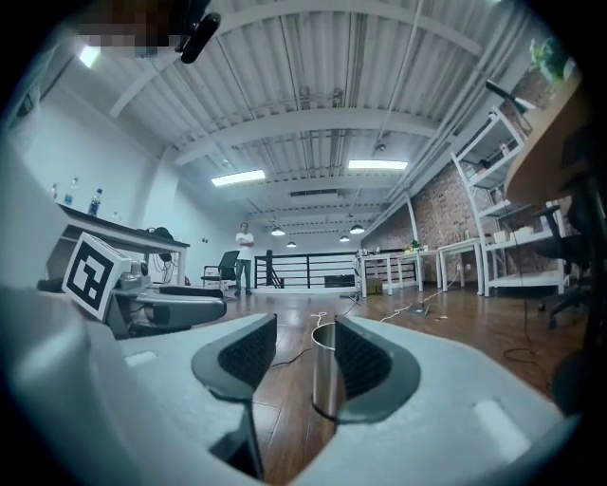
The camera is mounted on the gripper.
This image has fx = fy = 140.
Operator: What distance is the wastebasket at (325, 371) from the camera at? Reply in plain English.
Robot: Maybe 36 cm.
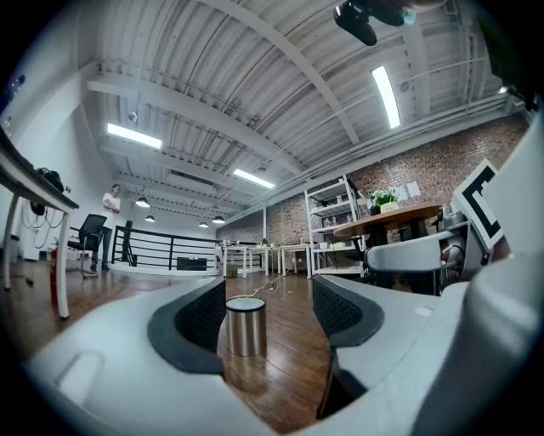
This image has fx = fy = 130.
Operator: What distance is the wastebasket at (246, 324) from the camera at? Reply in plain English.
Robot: Maybe 53 cm.
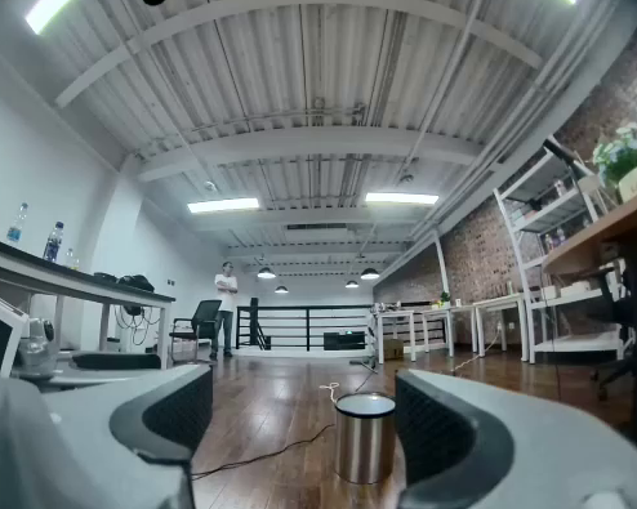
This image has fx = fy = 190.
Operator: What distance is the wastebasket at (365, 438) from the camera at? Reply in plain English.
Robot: Maybe 47 cm.
